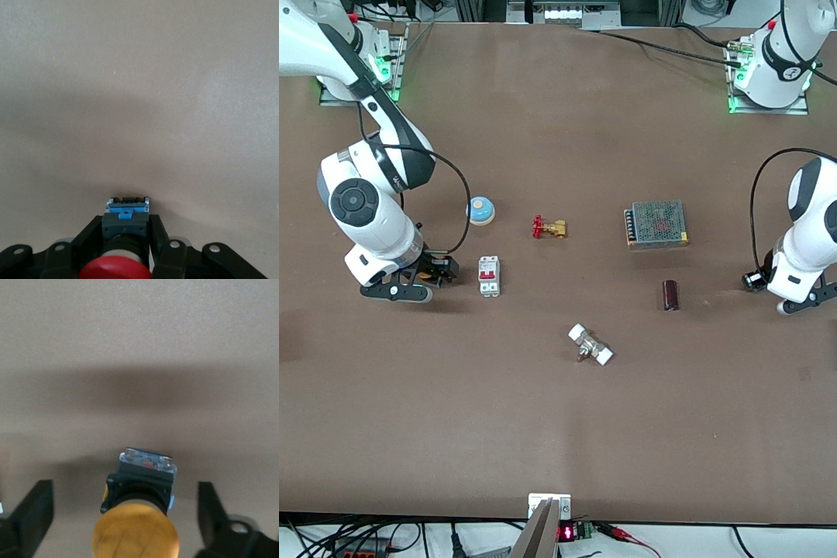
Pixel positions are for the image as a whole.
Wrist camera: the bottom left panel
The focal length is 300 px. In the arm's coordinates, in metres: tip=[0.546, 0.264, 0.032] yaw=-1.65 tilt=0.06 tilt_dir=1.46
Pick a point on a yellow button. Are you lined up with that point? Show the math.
Yellow button: pixel (133, 538)
Spot straight below the gripper: (128, 493)
Gap right in the picture ≈ 0.007 m
Gap up in the picture ≈ -0.001 m
Picture right, in the arm's axes = (cos(yaw), sin(yaw)) = (cos(-1.65), sin(-1.65)) = (-0.079, -0.997)
Picture up, in the arm's axes = (-sin(yaw), cos(yaw)) = (0.997, -0.079)
Move = gap right * picture right + gap up * picture up = 0.007 * (-0.079, -0.997) + (-0.001) * (0.997, -0.079) = (-0.002, -0.007) m
Target = tip + move = (0.546, 0.264) + (-0.002, -0.007) = (0.544, 0.257) m
Length of the move = sqrt((-0.002)^2 + (-0.007)^2) = 0.007 m
Lined up (within 0.02 m)? 0.007 < 0.02, so yes
